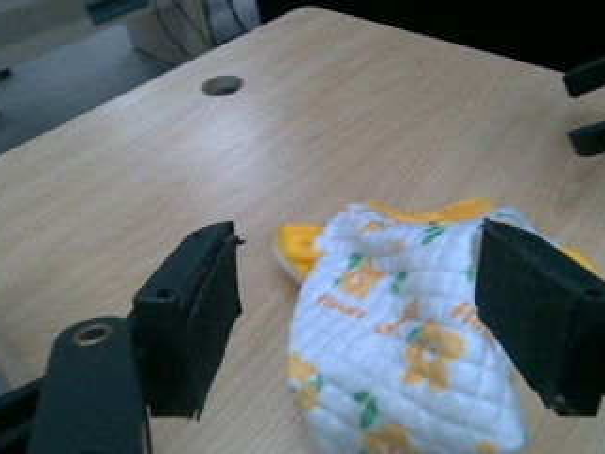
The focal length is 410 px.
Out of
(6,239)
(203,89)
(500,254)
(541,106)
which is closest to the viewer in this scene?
(500,254)

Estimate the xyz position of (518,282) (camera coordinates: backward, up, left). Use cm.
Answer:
(-8.2, -1.1, -4.4)

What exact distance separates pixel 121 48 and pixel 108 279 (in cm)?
190.1

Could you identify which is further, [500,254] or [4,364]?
[4,364]

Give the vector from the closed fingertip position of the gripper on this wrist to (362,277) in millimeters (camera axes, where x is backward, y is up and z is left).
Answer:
(-123, -21, -21)

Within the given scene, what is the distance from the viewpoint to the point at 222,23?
5.542 ft

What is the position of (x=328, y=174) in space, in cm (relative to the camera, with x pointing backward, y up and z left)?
(-36.5, 4.6, -2.3)

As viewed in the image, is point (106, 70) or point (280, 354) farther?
point (106, 70)

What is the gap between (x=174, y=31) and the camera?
161.5 cm

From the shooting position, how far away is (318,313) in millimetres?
227

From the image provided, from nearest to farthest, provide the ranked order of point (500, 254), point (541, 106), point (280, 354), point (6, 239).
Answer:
point (500, 254), point (280, 354), point (6, 239), point (541, 106)

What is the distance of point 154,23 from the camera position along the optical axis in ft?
5.514

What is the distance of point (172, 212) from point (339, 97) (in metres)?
0.223

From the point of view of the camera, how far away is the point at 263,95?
1.521 feet

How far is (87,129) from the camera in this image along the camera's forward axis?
17.45 inches

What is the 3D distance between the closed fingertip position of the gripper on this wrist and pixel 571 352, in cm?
5.7

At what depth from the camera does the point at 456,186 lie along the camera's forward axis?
34.3 centimetres

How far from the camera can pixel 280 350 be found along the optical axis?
0.258 meters

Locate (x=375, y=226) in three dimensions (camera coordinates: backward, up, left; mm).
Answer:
(-252, 1, -45)

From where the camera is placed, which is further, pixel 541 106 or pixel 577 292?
pixel 541 106

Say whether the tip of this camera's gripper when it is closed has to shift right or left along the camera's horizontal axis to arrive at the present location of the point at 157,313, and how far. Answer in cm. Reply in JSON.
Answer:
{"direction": "left", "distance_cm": 3.7}

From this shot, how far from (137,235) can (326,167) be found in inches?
6.71

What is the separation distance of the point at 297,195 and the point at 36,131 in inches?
58.00

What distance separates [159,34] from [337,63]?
148.4 cm

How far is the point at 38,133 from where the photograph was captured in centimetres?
144.3

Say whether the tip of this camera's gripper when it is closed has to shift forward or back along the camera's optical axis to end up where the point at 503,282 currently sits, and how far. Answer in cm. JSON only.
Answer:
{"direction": "back", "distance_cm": 2.5}

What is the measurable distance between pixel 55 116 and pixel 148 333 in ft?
5.688
